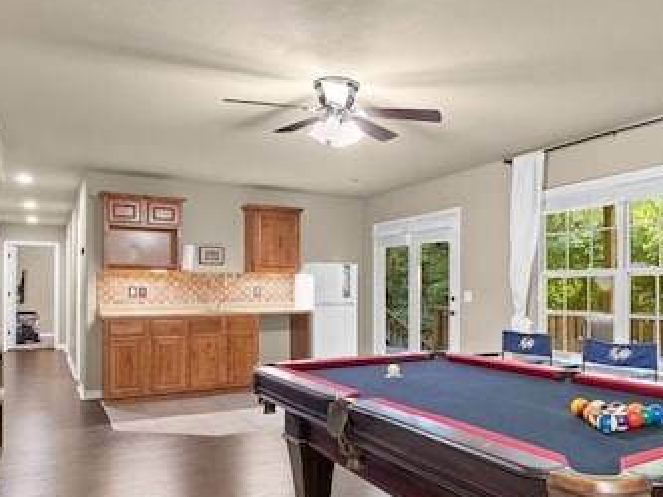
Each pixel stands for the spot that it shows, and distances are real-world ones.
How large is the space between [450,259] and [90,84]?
12.9ft

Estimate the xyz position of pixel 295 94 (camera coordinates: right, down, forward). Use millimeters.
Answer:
(-205, -1028, 4087)

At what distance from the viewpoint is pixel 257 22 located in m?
3.06

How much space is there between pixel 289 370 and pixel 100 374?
4.63 metres

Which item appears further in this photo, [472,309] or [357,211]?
[357,211]

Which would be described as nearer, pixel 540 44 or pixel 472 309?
pixel 540 44

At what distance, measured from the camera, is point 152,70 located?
149 inches

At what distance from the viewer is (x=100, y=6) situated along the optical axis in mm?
3023

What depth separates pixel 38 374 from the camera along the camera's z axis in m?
8.59

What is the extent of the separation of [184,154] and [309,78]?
2.56 metres

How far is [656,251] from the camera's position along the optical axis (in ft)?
13.7

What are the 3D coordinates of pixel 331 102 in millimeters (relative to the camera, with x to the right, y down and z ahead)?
(31, -867, 3591)

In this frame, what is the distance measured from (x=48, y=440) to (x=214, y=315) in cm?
247

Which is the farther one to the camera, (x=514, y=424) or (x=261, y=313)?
(x=261, y=313)

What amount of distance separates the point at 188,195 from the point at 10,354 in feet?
18.9

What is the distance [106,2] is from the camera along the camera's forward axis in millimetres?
2979

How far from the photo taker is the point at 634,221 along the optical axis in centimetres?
439

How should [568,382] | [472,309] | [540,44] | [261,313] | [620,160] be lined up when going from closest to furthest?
1. [568,382]
2. [540,44]
3. [620,160]
4. [472,309]
5. [261,313]

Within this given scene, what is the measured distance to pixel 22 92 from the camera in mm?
4281

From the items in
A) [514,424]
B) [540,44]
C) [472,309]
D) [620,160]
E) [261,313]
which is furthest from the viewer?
[261,313]

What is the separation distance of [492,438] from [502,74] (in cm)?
270

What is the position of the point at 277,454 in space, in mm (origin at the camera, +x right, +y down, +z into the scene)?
(-368, 1510, 4194)

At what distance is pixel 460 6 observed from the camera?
109 inches
